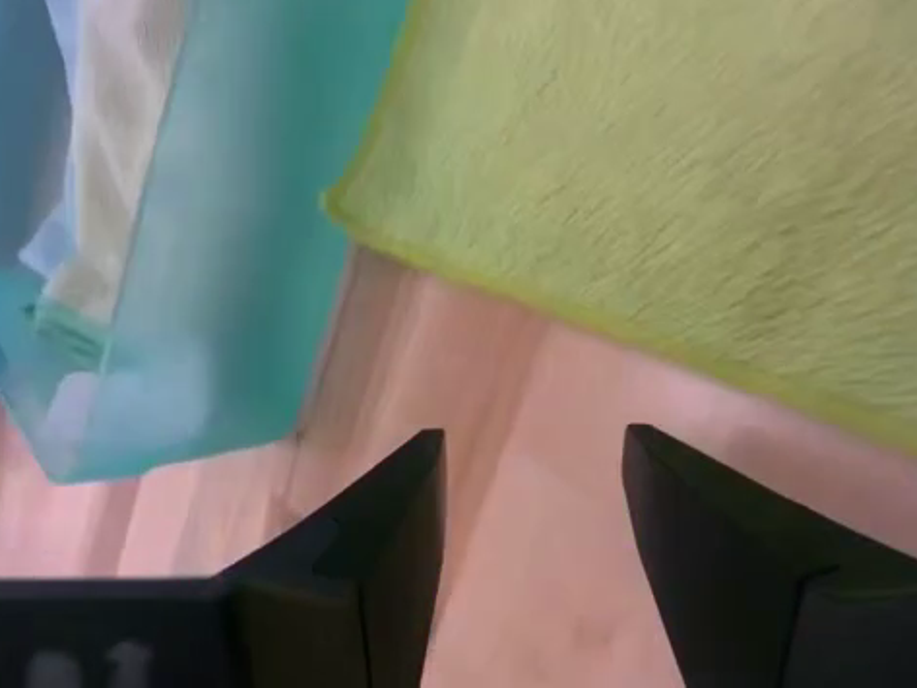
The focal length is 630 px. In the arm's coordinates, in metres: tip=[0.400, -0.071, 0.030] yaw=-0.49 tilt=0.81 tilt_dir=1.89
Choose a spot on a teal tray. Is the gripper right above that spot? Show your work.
Teal tray: at (189, 390)
Spot straight below the gripper: (622, 454)
Gap right in the image ≈ -0.111 m
Gap up in the image ≈ 0.018 m
Image right, in the arm's axes = (cos(yaw), sin(yaw)) = (cos(-0.49), sin(-0.49)) = (0.882, -0.471)
Image up, in the arm's axes = (-sin(yaw), cos(yaw)) = (0.471, 0.882)
Move = gap right × image right + gap up × image up = -0.111 × (0.882, -0.471) + 0.018 × (0.471, 0.882) = (-0.089, 0.068) m
Goal = tip + move = (0.400, -0.071) + (-0.089, 0.068) = (0.311, -0.003) m
Distance to move = √((-0.089)² + 0.068²) = 0.112 m
Lined up (within 0.02 m)? 0.112 ≥ 0.02, so no
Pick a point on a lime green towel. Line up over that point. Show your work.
Lime green towel: at (753, 173)
Spot straight below the gripper: (622, 454)
Gap right in the image ≈ 0.033 m
Gap up in the image ≈ 0.056 m
Image right, in the arm's axes = (cos(yaw), sin(yaw)) = (cos(-0.49), sin(-0.49)) = (0.882, -0.471)
Image up, in the arm's axes = (-sin(yaw), cos(yaw)) = (0.471, 0.882)
Move = gap right × image right + gap up × image up = 0.033 × (0.882, -0.471) + 0.056 × (0.471, 0.882) = (0.055, 0.034) m
Goal = tip + move = (0.400, -0.071) + (0.055, 0.034) = (0.455, -0.037) m
Distance to move = √(0.055² + 0.034²) = 0.065 m
Lined up to begin with (within 0.02 m)? 0.065 ≥ 0.02, so no
